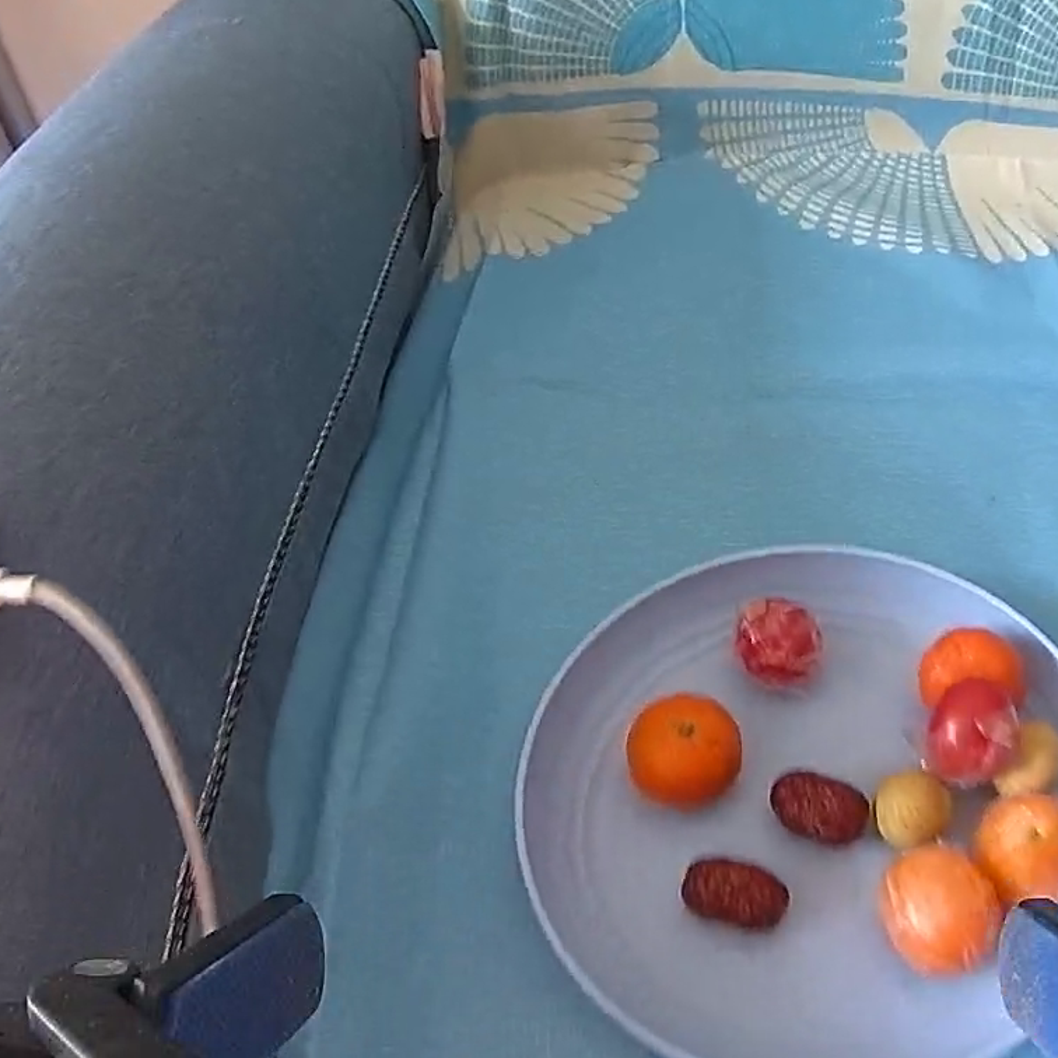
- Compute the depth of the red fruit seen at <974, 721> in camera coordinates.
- Roughly 31.7 centimeters from the viewpoint.
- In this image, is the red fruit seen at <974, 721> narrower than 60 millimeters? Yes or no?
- Yes.
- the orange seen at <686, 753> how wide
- 3.7 centimeters, roughly.
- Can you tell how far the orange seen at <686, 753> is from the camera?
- Looks like 32.9 centimeters.
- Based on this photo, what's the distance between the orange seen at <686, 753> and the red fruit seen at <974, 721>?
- Approximately 9.2 centimeters.
